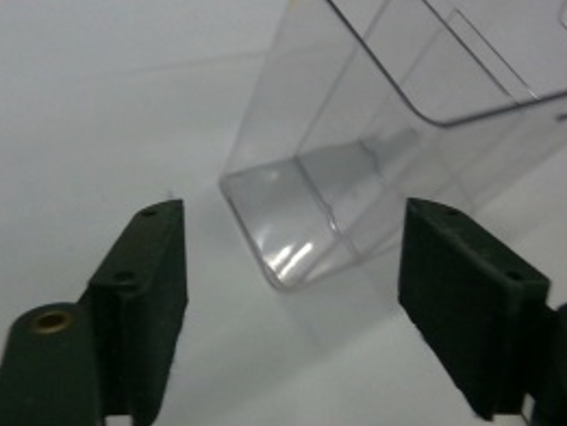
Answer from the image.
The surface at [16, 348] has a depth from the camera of 6.0 cm.
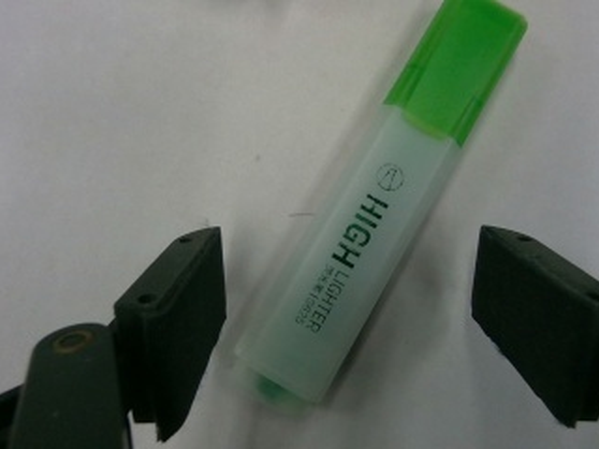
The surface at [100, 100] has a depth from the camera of 12.0 cm.
